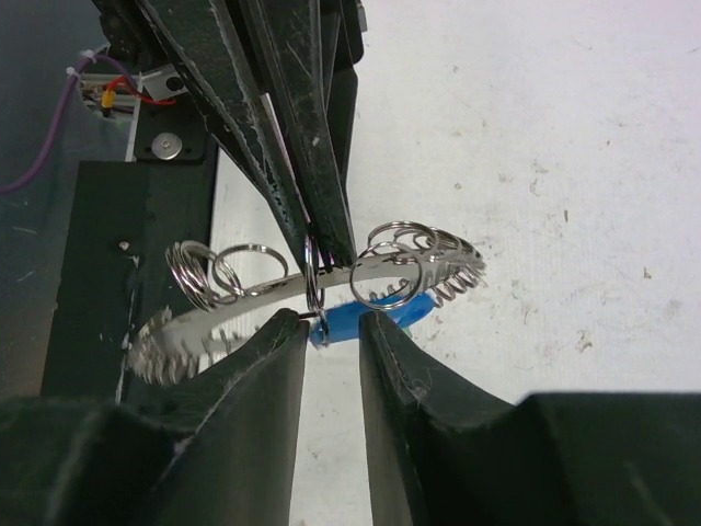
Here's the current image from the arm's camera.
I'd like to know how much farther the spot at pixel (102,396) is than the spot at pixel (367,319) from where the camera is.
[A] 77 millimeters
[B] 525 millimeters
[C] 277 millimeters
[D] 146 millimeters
C
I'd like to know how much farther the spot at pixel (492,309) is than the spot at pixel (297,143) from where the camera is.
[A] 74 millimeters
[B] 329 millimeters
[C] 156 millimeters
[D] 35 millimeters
B
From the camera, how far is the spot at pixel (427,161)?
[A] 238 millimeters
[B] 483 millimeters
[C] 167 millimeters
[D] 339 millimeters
B
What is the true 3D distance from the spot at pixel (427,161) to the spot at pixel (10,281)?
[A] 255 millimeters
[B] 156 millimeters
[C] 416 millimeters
C
